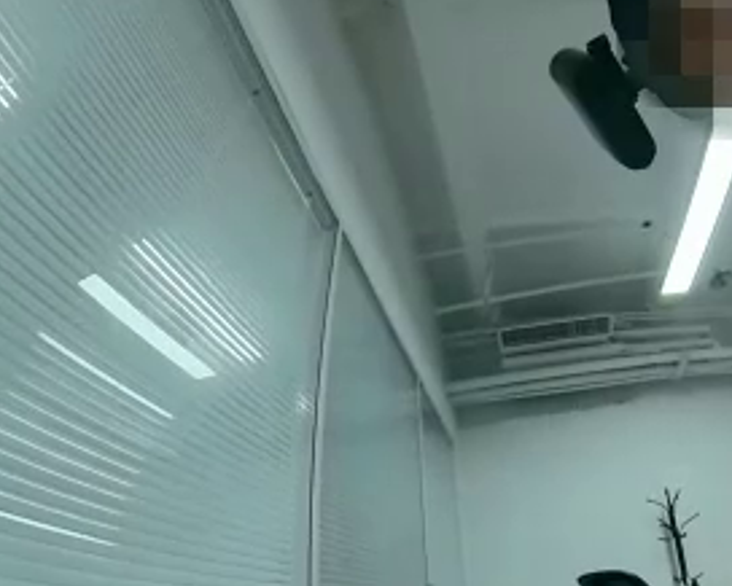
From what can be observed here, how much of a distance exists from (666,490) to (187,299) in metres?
3.355

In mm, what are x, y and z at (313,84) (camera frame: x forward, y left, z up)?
(1592, 214, 782)

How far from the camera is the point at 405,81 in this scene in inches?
90.78

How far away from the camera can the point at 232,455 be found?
73.5 centimetres

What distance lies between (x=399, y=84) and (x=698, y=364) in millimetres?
3048

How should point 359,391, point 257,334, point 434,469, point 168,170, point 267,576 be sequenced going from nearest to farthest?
1. point 267,576
2. point 168,170
3. point 257,334
4. point 359,391
5. point 434,469

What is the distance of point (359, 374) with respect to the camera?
1492 millimetres

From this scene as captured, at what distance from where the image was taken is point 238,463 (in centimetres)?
74.1

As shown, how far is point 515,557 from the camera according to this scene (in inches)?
93.18

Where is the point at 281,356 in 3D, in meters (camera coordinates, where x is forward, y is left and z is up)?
(1.017, 0.209, -0.147)

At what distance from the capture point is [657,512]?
2.208 metres

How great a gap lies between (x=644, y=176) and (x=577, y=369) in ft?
4.964

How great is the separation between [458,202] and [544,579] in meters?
2.738

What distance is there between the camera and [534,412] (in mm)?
3199

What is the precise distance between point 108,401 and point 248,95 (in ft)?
2.980

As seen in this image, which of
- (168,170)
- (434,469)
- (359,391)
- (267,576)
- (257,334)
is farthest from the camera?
(434,469)

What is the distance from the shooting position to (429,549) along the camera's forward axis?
5.671ft

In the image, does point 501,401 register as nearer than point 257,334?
No

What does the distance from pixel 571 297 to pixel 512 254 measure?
0.693 metres

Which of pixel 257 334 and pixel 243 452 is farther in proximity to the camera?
pixel 257 334

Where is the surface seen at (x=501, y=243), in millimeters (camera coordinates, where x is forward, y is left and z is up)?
(2754, -898, 370)

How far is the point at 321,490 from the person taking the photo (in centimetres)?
98.7

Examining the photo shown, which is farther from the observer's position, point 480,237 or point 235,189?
point 480,237
